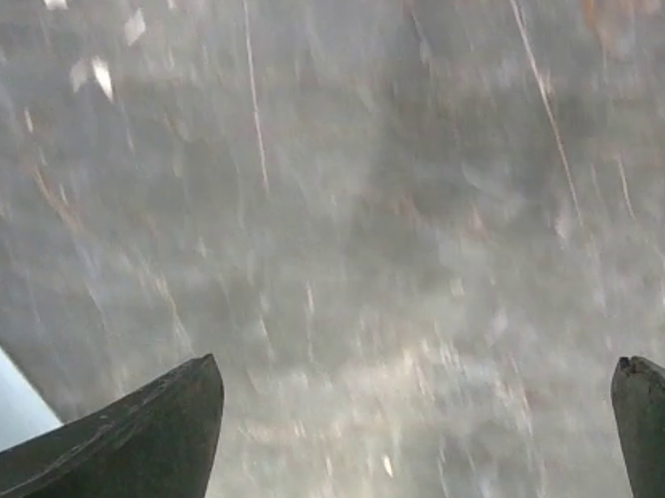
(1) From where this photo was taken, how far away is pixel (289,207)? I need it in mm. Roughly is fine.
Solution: 219
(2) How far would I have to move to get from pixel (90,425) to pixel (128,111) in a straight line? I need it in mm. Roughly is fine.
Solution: 127
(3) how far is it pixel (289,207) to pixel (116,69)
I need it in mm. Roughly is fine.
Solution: 62
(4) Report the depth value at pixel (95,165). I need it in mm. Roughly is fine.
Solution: 220
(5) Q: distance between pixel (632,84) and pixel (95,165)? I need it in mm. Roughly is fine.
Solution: 162
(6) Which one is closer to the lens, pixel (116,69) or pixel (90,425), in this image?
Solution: pixel (90,425)
